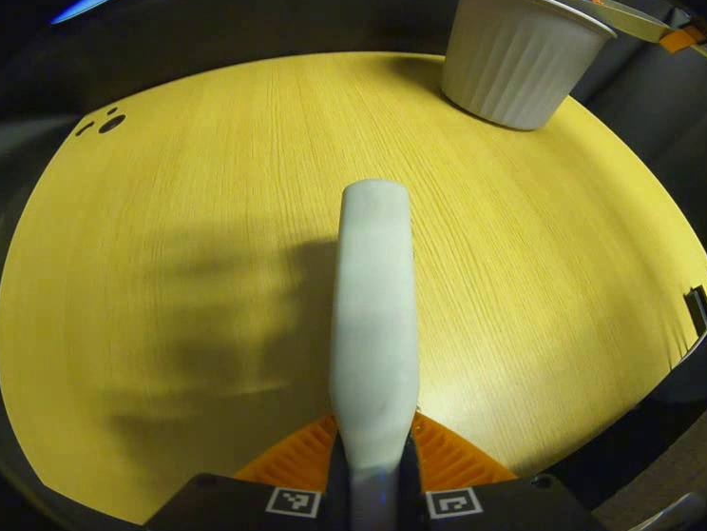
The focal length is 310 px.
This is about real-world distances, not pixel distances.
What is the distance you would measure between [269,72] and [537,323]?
20.38 inches

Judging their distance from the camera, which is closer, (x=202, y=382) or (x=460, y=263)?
(x=202, y=382)

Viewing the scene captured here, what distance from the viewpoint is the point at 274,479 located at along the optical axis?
0.081m

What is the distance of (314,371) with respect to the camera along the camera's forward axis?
18.5 cm

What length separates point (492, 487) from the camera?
0.063 meters

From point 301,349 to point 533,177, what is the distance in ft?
1.028

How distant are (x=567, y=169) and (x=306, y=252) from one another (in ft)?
1.146

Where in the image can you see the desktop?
[143, 309]

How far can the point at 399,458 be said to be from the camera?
9.6 cm

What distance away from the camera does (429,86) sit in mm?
375

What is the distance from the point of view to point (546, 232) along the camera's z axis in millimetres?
251

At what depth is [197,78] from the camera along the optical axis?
0.379 m

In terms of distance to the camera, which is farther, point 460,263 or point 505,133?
point 505,133

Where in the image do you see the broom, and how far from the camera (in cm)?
(375,309), 11.4 cm

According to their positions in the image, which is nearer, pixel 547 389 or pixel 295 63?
pixel 547 389

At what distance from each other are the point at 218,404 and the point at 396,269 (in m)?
0.156

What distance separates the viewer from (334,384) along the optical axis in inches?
4.15

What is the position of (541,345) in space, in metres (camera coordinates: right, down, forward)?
(0.146, 0.070, 0.197)

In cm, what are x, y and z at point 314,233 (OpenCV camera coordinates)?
(-3.1, -2.8, 23.5)
